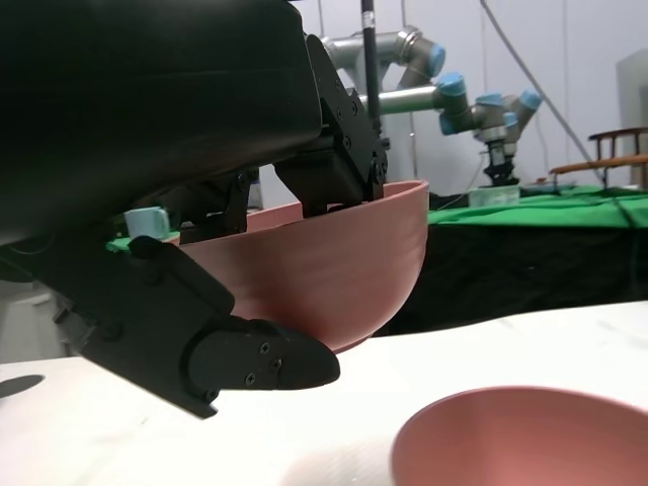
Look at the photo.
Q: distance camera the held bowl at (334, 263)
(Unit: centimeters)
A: 13 cm.
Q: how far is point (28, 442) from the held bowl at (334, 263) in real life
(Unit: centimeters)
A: 35 cm.
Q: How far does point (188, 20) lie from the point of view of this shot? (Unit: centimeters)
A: 7 cm.
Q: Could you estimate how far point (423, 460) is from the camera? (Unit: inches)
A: 7 in.
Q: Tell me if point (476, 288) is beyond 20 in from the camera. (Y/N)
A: Y.
